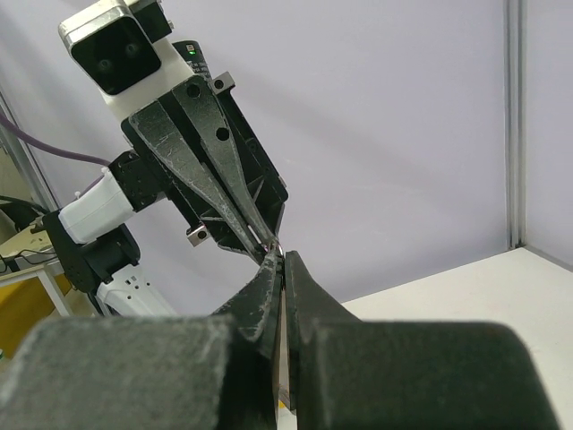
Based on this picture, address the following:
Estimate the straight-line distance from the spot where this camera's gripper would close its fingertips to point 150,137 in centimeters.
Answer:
11.4

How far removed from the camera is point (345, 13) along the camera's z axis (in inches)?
26.29

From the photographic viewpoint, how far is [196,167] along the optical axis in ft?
0.649

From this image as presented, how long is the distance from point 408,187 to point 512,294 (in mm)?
308

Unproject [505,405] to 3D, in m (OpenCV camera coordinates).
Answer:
(0.018, 0.016, 0.029)

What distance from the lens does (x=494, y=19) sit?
28.20 inches

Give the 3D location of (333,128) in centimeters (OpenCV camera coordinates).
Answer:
(9.7, -18.9, 74.2)

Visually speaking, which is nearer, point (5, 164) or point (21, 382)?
point (21, 382)

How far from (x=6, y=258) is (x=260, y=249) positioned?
2.479ft

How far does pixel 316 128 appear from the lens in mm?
736

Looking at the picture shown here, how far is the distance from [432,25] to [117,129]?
2.180ft

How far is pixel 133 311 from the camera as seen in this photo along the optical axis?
49.6 centimetres

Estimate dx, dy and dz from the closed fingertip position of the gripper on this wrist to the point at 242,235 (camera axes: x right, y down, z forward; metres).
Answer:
(-0.022, -0.008, 0.031)

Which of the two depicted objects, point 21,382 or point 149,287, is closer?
point 21,382

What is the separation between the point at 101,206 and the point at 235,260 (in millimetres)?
415

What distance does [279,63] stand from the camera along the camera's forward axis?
0.681 meters

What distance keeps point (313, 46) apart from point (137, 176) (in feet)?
1.608

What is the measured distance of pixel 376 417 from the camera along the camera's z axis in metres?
0.029

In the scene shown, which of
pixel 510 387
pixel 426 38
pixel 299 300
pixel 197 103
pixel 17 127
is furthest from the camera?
pixel 426 38

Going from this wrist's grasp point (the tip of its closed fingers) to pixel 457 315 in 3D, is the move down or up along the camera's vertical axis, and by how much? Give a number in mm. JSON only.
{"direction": "down", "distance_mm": 178}

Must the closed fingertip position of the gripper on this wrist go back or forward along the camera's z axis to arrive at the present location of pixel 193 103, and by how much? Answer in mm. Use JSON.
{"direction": "forward", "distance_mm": 55}

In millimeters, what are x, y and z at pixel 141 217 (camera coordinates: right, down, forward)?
(-311, -1, 735)

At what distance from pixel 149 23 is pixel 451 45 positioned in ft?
2.343

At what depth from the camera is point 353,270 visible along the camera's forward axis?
2.842ft

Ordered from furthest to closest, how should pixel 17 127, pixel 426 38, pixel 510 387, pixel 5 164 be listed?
pixel 5 164 > pixel 426 38 > pixel 17 127 > pixel 510 387

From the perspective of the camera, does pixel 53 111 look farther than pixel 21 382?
Yes

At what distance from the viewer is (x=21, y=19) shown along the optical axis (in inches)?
23.37
